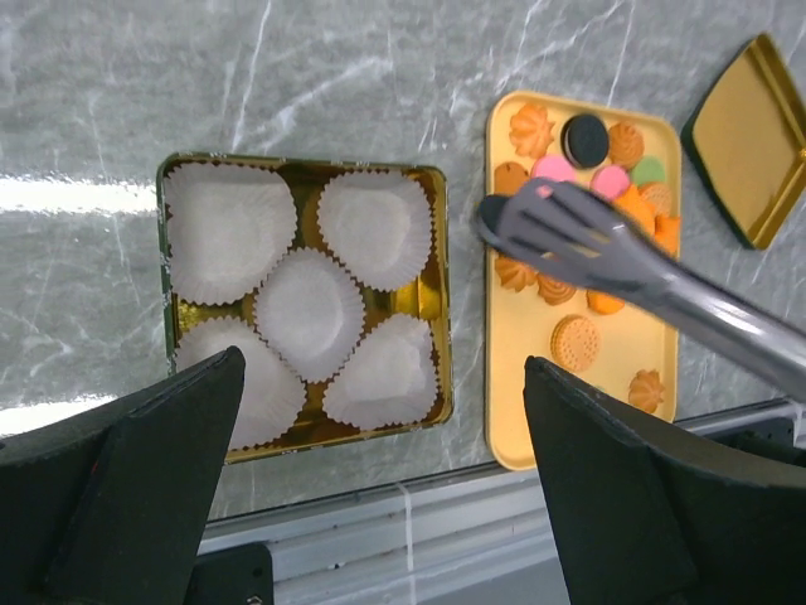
Under 90 cm from my fingertips to the yellow tray at [636, 340]?
Yes.
Under 10 cm from my fingertips to the orange cookie at [574, 339]?
No.
Under 40 cm from my fingertips to the gold tin at [423, 299]?
Yes.
